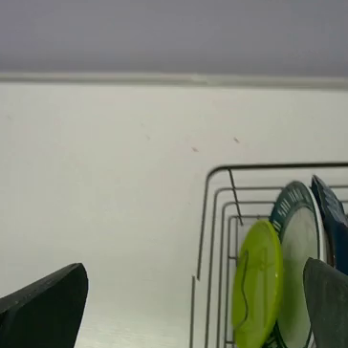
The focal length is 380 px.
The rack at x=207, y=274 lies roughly 0.370 m from the fingertips.
